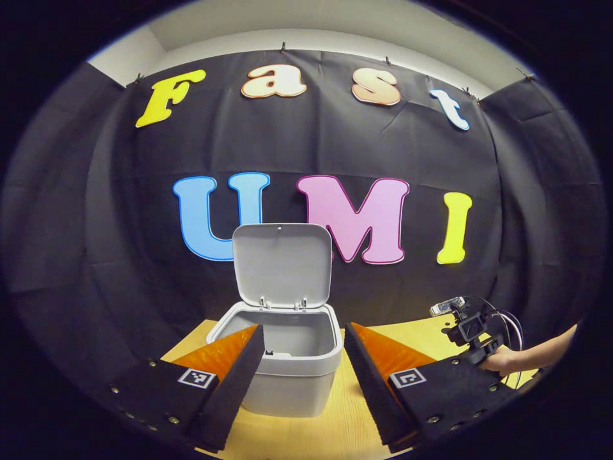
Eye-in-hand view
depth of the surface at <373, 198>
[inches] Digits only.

24.0

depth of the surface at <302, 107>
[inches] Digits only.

23.4

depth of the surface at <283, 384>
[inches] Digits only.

8.7

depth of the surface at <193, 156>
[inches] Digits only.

23.0

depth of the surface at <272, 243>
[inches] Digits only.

15.3

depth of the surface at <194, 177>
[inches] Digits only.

23.3

